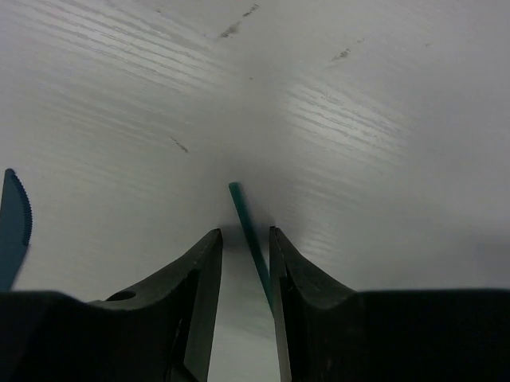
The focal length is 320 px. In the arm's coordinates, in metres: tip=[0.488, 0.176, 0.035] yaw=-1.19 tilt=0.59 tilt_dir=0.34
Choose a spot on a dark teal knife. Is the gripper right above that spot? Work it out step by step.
Dark teal knife: at (14, 206)
Going straight down, the gripper lands at: (245, 230)
Gap right in the image ≈ -0.109 m
Gap up in the image ≈ 0.015 m
Image right, in the arm's axes = (cos(yaw), sin(yaw)) = (cos(-1.19), sin(-1.19)) = (0.372, -0.928)
Image up, in the arm's axes = (-sin(yaw), cos(yaw)) = (0.928, 0.372)
Move = gap right × image right + gap up × image up = -0.109 × (0.372, -0.928) + 0.015 × (0.928, 0.372) = (-0.027, 0.107) m
Target = tip + move = (0.488, 0.176) + (-0.027, 0.107) = (0.461, 0.283) m
Length of the move = √((-0.027)² + 0.107²) = 0.110 m
Lined up (within 0.02 m)? 0.110 ≥ 0.02, so no
